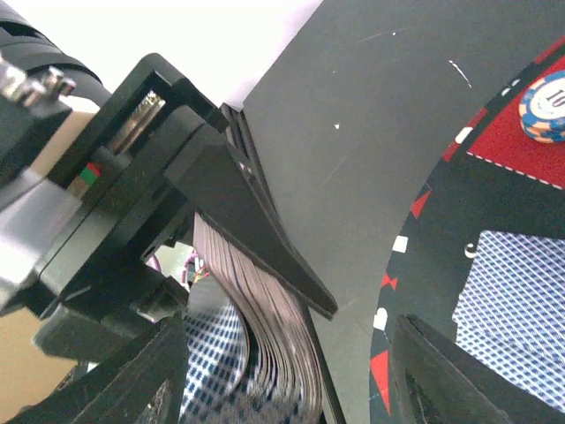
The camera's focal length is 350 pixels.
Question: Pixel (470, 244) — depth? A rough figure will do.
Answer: About 0.22 m.

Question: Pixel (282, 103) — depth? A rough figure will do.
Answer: About 0.49 m.

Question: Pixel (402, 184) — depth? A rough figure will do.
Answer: About 0.29 m.

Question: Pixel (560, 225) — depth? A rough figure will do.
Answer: About 0.19 m.

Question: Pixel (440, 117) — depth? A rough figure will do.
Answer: About 0.28 m.

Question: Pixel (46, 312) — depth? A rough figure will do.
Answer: About 0.11 m.

